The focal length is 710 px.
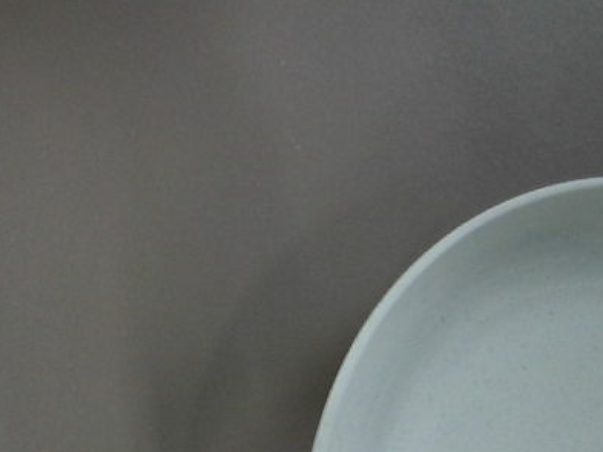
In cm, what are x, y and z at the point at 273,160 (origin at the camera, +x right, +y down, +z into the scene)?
(-0.8, -2.0, 21.3)

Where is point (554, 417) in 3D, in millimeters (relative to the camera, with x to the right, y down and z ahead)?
(70, 53, 205)

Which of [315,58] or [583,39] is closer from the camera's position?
[315,58]

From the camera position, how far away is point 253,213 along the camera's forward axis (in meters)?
0.208

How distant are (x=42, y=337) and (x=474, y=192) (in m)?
0.134

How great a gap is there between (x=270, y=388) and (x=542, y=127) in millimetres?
119

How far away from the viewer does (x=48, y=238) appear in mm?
193

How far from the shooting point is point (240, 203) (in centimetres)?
20.7

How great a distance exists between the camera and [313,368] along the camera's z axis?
200mm

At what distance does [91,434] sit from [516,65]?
172mm

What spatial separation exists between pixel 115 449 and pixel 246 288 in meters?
0.056

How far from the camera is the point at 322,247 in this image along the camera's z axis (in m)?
0.210

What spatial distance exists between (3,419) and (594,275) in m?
0.169

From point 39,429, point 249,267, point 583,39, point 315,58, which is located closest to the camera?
point 39,429

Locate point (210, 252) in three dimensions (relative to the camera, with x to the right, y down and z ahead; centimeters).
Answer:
(-2.6, 0.7, 20.2)

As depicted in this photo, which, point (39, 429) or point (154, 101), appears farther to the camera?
point (154, 101)

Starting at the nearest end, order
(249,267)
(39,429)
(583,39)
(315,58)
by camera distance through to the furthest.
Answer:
(39,429), (249,267), (315,58), (583,39)

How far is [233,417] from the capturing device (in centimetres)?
19.2

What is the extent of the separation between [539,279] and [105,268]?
0.122m

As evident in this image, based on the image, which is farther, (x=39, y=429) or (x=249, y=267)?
(x=249, y=267)

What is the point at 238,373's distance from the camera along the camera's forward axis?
0.641ft

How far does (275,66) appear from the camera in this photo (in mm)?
220

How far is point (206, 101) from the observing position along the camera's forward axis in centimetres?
21.3
